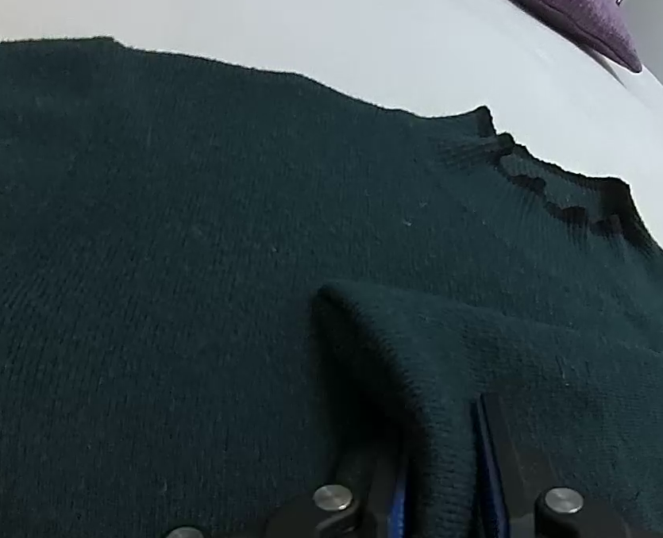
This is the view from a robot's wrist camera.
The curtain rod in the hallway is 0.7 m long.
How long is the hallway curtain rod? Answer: The hallway curtain rod is 0.7 m long.
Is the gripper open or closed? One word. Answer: Closed
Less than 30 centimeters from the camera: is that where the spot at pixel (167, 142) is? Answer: Yes.
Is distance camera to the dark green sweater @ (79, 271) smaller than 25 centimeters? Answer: Yes.
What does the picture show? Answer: A dark green knitted garment lies on a white surface, with a fold of it between the gripper's fingers and a purple item in the corner.
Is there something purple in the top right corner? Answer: Yes, there is.
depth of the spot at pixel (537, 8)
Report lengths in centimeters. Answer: 58.0 centimeters.
